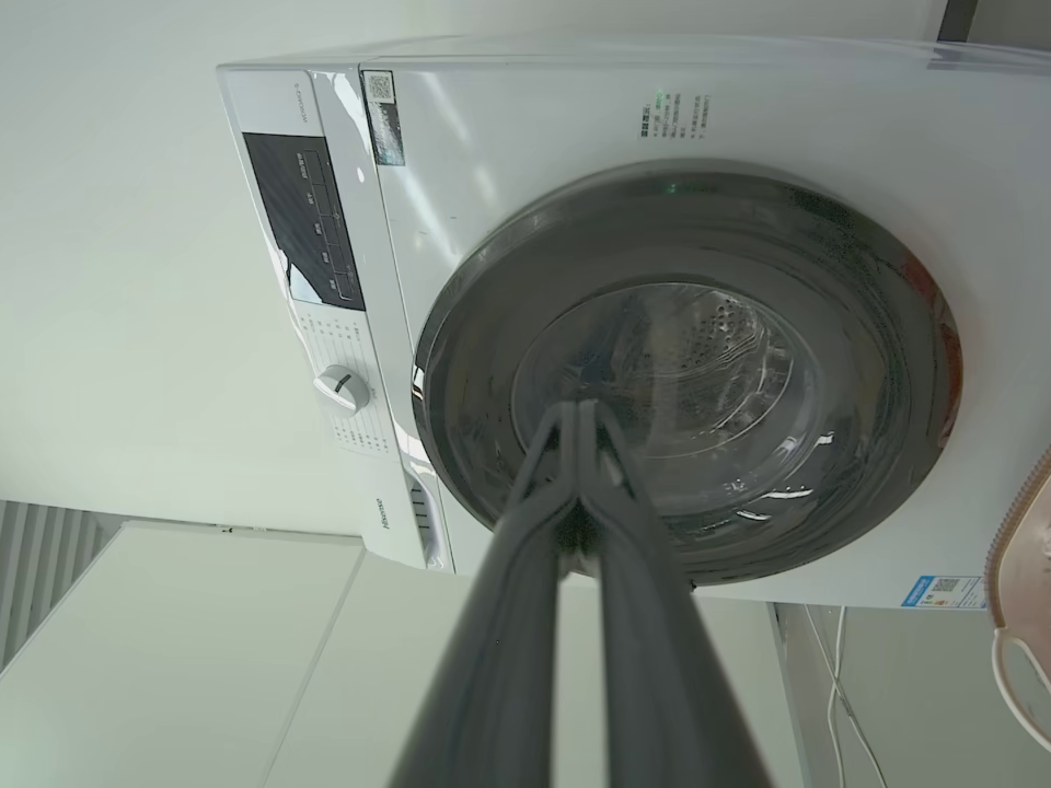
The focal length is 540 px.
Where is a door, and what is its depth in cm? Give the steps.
Position in the image: (861, 327)
Edge pixels: (438, 295), (945, 438)
Apparent size = sqrt((945 - 438)^2 + (438 - 295)^2) = 527 px
True size: about 45.2 cm
Depth = focal length * true size / apparent size = 540 * 45.2 / 527 = 46.3 cm
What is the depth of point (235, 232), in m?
1.07
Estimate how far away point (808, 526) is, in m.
0.56
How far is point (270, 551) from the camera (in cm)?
155.4
